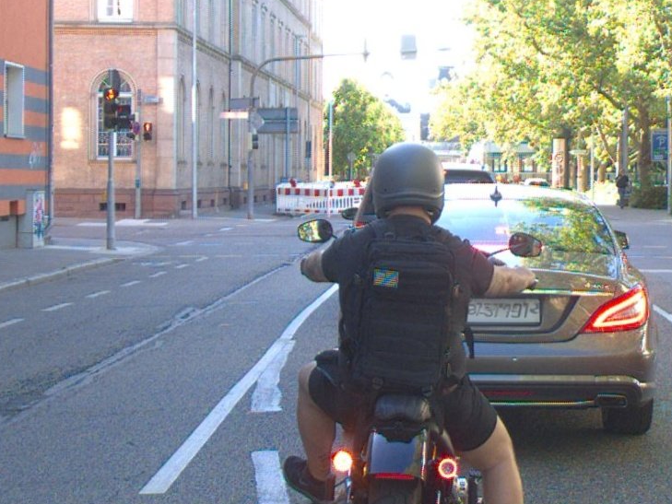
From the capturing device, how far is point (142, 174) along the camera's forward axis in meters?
48.8

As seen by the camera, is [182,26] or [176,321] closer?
[176,321]

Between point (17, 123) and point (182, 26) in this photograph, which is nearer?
point (17, 123)

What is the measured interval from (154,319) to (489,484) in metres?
11.6

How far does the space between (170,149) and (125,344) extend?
3491 cm

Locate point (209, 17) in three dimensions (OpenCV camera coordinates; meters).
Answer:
(-4.65, -8.28, 55.34)

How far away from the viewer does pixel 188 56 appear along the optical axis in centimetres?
5145

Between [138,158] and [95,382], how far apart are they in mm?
37818

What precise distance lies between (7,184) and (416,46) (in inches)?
987

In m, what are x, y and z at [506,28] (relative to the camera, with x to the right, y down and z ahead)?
(8.68, -10.91, 75.29)

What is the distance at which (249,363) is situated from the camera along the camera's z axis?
1244 centimetres

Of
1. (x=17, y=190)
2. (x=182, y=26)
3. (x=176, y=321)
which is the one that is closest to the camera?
(x=176, y=321)

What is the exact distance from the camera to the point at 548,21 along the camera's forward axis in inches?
2754

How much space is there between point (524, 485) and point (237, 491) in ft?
8.02

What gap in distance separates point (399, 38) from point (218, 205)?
10.5 metres

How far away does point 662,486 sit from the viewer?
24.3ft

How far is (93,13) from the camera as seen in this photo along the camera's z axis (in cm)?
4880

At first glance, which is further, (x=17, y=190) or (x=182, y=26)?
(x=182, y=26)

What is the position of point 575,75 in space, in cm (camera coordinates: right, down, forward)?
(1149, -810, 7054)

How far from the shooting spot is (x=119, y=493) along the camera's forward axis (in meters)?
7.49

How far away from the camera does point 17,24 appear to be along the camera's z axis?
29.4 metres

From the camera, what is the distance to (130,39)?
4872 cm

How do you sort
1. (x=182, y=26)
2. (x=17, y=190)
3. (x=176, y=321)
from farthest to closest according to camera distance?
(x=182, y=26) → (x=17, y=190) → (x=176, y=321)
